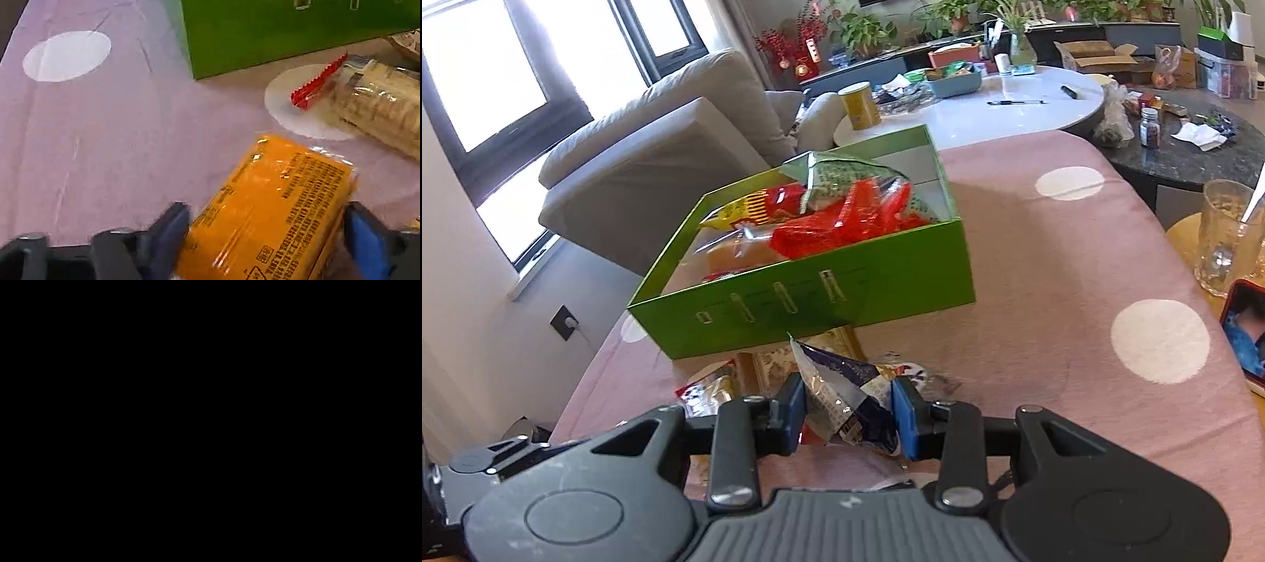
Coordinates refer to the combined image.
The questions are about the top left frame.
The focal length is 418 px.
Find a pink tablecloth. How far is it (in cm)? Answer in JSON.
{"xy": [87, 144], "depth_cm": 21.0}
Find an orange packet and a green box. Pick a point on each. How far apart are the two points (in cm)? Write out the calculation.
Orange packet: pixel (272, 232), depth ≈ 12.5 cm
Green box: pixel (319, 11), depth ≈ 24.7 cm
Offset in the image plane ≈ 10.5 cm
Depth offset = 24.7 - 12.5 = 12.2 cm
Straight-line distance = √(offset in the image plane² + depth offset²) = √(10.5² + 12.2²) = 16.1 cm
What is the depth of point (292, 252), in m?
0.120
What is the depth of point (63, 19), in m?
0.318
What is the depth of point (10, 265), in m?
0.078
